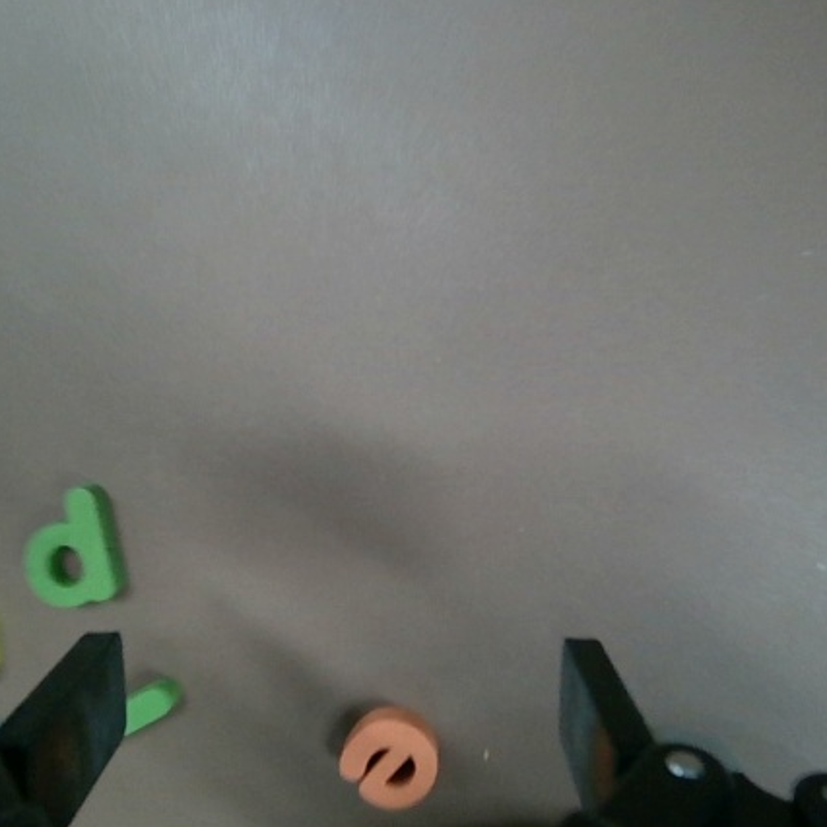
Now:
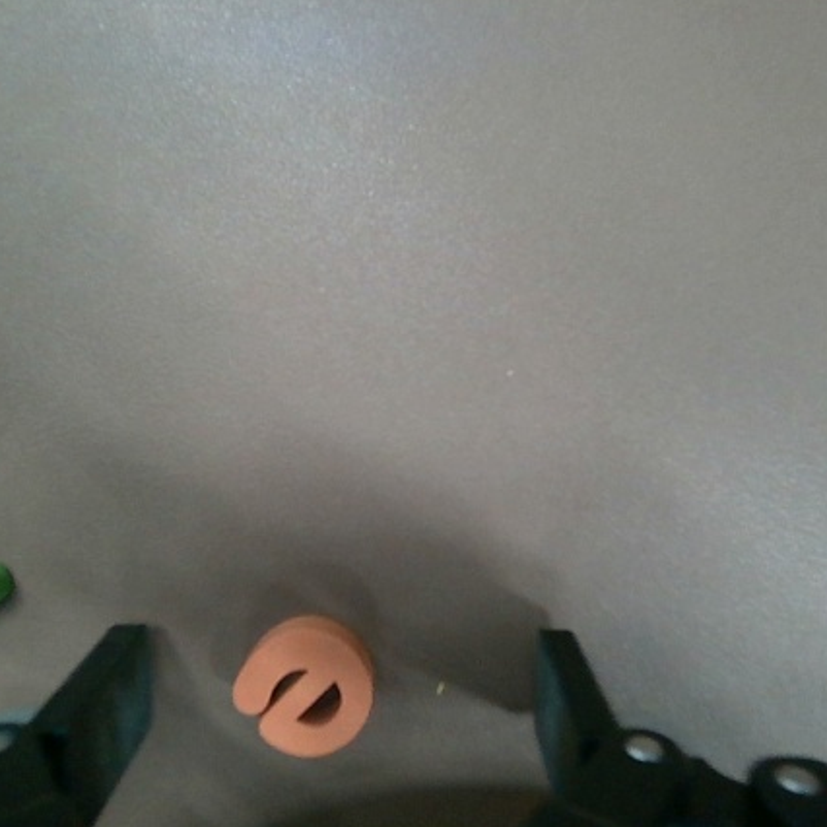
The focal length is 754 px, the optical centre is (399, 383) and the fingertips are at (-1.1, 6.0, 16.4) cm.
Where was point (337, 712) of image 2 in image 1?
[413, 776]
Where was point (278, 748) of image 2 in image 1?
[373, 803]
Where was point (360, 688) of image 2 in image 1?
[428, 758]
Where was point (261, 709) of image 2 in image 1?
[359, 777]
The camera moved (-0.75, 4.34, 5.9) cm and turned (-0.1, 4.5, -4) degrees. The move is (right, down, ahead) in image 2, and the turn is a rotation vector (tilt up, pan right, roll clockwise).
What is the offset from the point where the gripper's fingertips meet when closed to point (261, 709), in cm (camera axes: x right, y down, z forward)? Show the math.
Match in image 1: (359, 777)
Lens distortion: small
Without the rotation = (359, 777) rotated by (0.1, -4.5, 4) degrees = (272, 773)
Disparity in y = 773 - 709 = 64 px
Pixels from centre = 773 - 383 = 390 px
Depth = (focal length * move down - pixels from centre * move ahead) / disparity = (754 * 4.34 - 390 * 5.9) / 64 = (3272.36 - 2301) / 64 = 971.36 / 64 = 15.2 cm
Right of the camera = (x - centre x) * depth / focal length = (261 - 399) * 15.2 / 754 = -2.8 cm
Down from the camera = (y - centre y) * depth / focal length = (709 - 383) * 15.2 / 754 = 6.6 cm
Offset = (right, down, depth) - fingertips = (-2.8, 6.6, 15.2) - (-1.1, 6.0, 16.4) = (-1.7, 0.6, -1.2) cm
Would the fingertips close on that exact spot? yes
